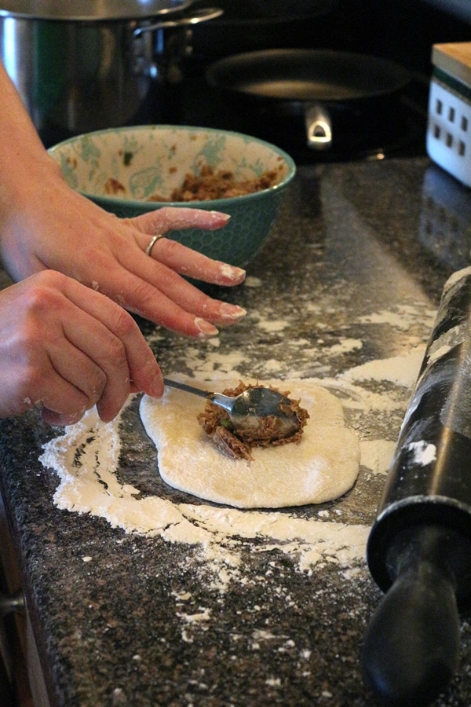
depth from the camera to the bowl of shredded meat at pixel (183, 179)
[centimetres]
105.5 cm from the camera.
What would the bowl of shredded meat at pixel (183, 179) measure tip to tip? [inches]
That's around 7.9 in.
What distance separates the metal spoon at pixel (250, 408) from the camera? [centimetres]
The camera is 77.8 cm from the metal spoon at pixel (250, 408).
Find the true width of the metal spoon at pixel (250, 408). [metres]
I'd estimate 0.030 m.
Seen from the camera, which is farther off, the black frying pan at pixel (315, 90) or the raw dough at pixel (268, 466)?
The black frying pan is further.
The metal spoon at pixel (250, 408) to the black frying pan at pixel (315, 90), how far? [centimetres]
approx 63.8 cm
